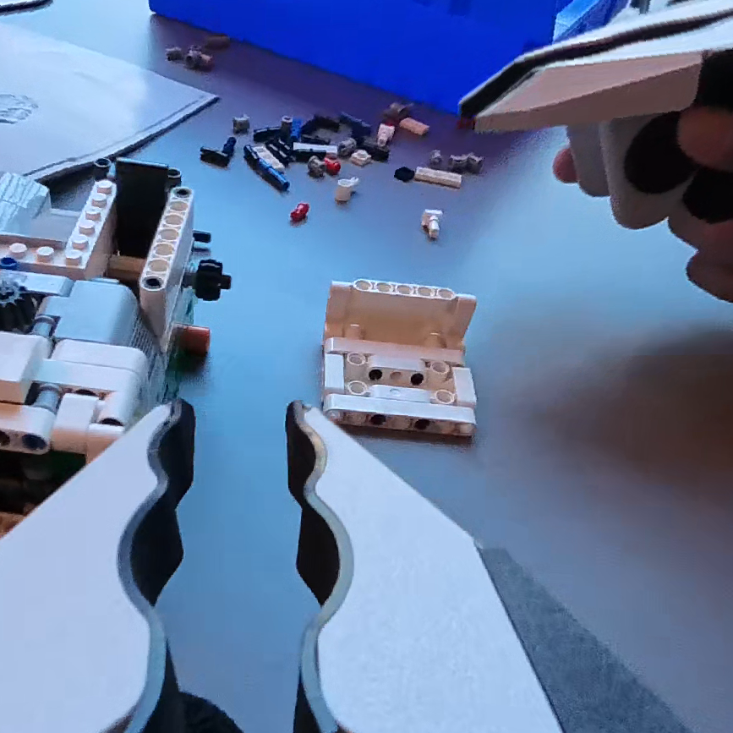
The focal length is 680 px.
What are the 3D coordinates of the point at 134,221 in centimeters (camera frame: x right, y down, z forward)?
(-7.9, -4.6, 22.6)

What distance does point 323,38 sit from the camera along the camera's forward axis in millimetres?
478

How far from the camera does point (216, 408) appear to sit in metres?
0.242

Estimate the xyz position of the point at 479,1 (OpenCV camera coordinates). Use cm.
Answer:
(5.1, -19.0, 42.6)

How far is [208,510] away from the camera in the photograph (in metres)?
0.208

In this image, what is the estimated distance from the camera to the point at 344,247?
337 mm

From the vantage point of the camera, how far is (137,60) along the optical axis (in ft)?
1.507

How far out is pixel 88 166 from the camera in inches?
13.68

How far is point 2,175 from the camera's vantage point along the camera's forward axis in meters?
0.216

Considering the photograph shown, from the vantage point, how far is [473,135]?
0.453m

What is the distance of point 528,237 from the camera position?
1.228ft
